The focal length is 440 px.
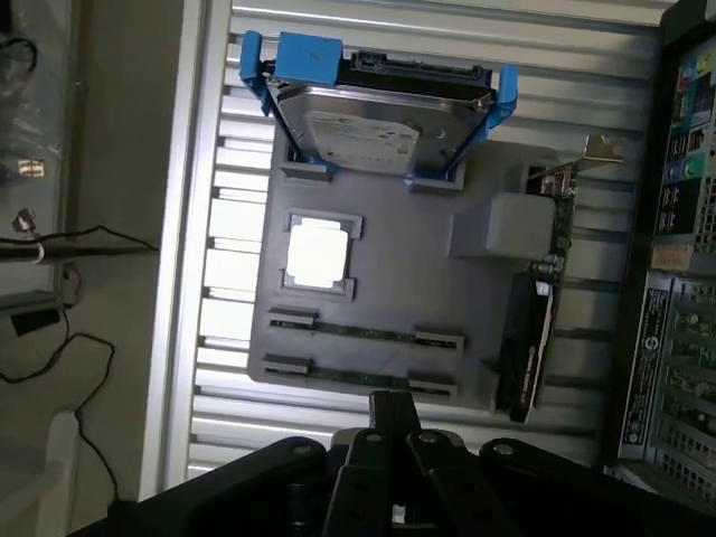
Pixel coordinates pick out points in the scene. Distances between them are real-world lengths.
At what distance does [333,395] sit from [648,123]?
31.6cm

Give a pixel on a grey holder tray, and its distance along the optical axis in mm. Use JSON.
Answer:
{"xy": [391, 262], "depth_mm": 337}

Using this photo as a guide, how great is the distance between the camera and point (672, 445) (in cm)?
30.4

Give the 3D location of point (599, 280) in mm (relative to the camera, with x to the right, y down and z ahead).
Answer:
(188, 5, 340)

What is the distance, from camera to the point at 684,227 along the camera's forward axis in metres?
0.29

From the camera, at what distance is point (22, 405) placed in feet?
3.94

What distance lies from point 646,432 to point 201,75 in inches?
17.30

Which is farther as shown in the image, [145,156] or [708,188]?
[145,156]

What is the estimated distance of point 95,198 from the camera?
45.81 inches

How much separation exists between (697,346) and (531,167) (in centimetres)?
16.4

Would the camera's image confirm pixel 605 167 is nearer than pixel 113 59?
Yes

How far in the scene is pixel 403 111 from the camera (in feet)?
0.66

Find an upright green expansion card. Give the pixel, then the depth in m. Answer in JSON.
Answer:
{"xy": [537, 312], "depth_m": 0.266}

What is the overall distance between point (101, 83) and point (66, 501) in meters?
1.13

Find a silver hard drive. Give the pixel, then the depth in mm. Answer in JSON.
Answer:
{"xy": [374, 123], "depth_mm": 219}

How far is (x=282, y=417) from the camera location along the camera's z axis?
0.35 m

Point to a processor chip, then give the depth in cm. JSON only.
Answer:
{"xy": [317, 253], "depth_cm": 32.4}

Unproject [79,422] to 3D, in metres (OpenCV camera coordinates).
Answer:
(-0.764, 0.410, 1.200)

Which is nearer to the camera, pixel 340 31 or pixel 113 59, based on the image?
pixel 340 31

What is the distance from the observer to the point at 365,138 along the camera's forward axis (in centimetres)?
24.6

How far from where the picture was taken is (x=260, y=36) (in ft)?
0.58
